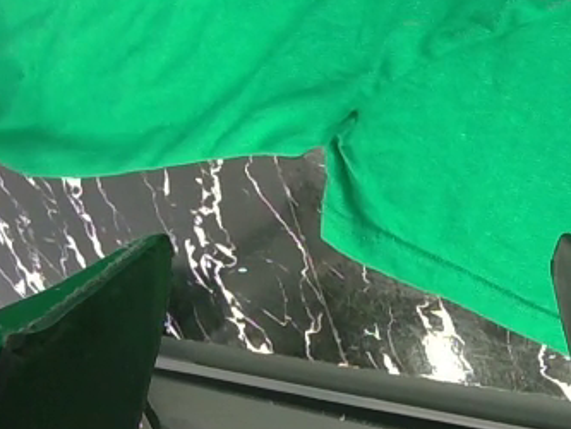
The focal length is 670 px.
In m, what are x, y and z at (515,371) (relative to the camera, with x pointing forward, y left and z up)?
(0.328, -0.114, -0.078)

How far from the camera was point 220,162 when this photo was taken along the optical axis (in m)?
0.390

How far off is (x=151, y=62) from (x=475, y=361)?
23.9 centimetres

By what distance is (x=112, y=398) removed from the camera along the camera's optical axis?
12.2 centimetres

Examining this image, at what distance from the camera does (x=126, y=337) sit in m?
0.127

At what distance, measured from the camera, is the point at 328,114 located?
1.048ft

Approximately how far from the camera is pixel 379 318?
0.371 metres

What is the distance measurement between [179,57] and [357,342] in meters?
0.188

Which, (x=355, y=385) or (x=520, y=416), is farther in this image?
(x=355, y=385)

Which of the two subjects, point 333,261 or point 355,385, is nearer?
point 333,261

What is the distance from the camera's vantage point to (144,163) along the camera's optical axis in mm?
430

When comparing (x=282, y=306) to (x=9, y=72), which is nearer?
(x=282, y=306)

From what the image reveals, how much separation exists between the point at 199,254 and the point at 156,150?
0.246 ft

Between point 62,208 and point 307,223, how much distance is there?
0.241m

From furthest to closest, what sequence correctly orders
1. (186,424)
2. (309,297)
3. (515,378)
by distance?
(186,424), (309,297), (515,378)

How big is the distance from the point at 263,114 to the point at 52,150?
0.668 ft

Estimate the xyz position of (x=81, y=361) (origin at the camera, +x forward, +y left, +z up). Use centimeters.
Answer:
(10.9, 3.1, -2.2)

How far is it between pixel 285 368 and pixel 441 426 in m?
0.112

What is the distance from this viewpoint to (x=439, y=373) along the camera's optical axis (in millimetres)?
363

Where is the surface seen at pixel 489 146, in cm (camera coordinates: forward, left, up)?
(27.4, -8.6, 2.8)

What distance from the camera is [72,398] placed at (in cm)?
10.7

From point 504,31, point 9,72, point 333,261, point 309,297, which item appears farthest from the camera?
point 9,72

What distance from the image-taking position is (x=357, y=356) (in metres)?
0.398
